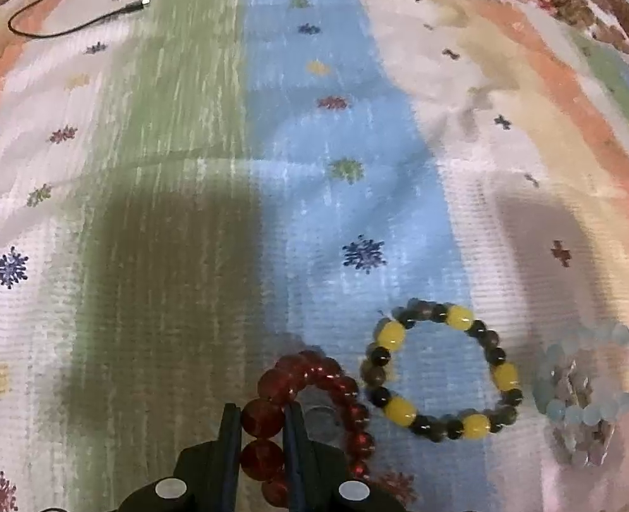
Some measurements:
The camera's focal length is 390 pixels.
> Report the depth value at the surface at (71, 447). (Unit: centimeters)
12.9 centimeters
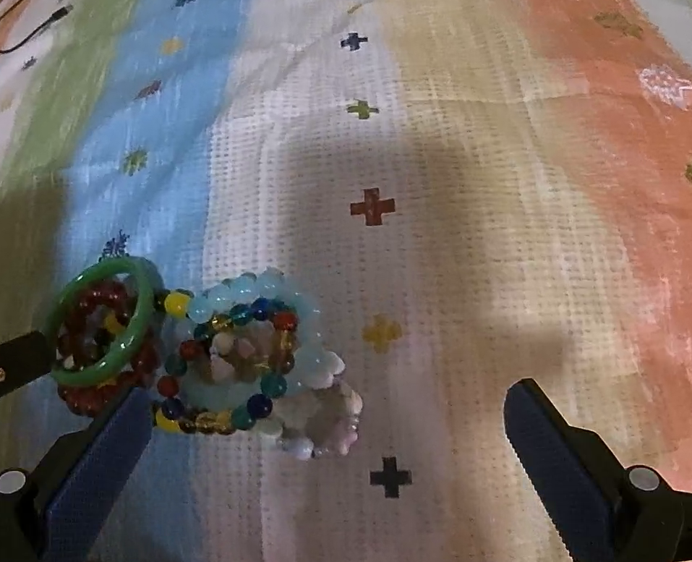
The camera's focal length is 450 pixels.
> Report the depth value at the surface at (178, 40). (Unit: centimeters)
28.2 centimeters
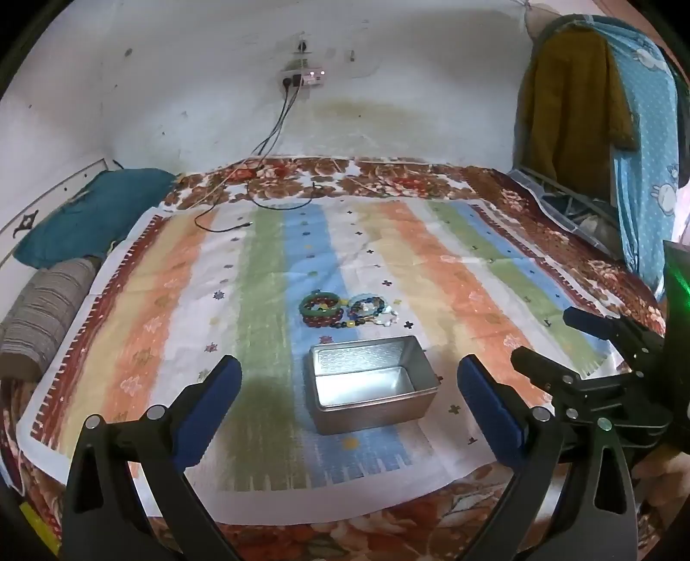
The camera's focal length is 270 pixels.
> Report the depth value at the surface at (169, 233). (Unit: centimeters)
64.5 centimeters
